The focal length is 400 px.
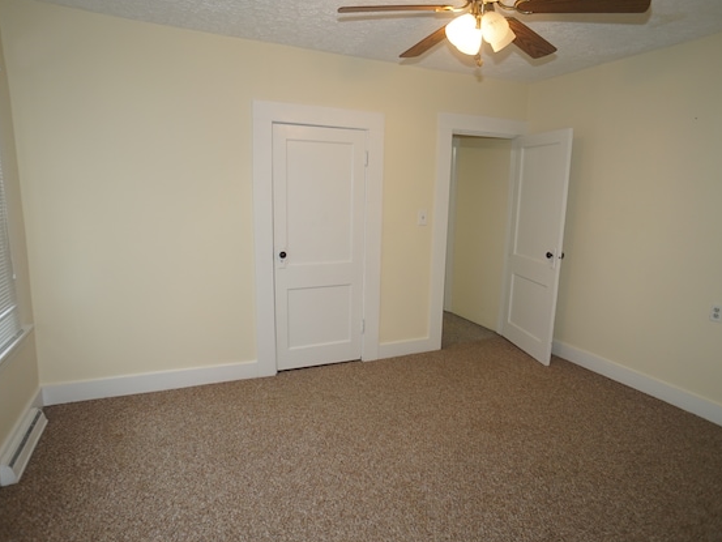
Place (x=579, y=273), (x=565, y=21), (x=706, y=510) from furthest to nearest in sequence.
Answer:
(x=579, y=273), (x=565, y=21), (x=706, y=510)

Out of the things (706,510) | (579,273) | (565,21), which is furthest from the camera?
(579,273)

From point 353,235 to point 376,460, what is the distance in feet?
5.77

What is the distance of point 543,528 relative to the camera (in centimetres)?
177

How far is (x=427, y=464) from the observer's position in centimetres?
219

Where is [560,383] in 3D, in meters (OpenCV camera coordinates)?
(1.58, 0.89, 3.14)

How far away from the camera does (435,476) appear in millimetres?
2094

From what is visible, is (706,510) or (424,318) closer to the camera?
(706,510)

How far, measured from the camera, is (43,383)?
8.80 feet

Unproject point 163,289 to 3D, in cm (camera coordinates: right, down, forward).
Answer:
(-141, 13, 287)

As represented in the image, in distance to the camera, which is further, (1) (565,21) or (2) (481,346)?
(2) (481,346)

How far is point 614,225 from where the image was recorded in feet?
10.4

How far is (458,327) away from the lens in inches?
178

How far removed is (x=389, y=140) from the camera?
3.32m

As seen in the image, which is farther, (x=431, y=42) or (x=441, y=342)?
(x=441, y=342)

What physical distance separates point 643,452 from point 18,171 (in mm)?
4064

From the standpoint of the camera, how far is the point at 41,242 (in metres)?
2.56

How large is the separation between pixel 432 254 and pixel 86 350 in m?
2.77

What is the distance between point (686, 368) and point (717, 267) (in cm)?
74

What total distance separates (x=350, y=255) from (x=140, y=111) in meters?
1.80

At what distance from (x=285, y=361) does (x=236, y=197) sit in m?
1.36

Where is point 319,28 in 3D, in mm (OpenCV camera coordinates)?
(-267, -1553, 2559)

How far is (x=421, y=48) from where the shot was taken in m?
2.10
